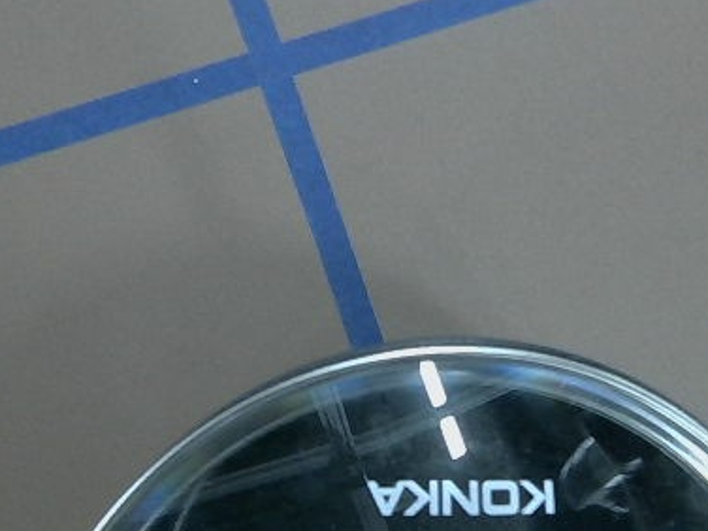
<question>For the log: distance between the surface at (516, 96) and the surface at (130, 379)?</question>
<answer>0.143 m</answer>
<question>Length of the straight line joining the surface at (675, 289) and the surface at (707, 130)?</question>
<answer>0.051 m</answer>
<question>is the surface at (202, 296) closer than 0.1 m to the camera</question>
<answer>no</answer>
<question>How far away from the viewer does the surface at (371, 132) sit?</question>
<answer>0.266 m</answer>
<question>What is the depth value of the surface at (516, 96)?</question>
<answer>0.268 m</answer>
<question>If I'm looking through this camera, how far away is the surface at (675, 289)?</question>
<answer>0.268 m</answer>
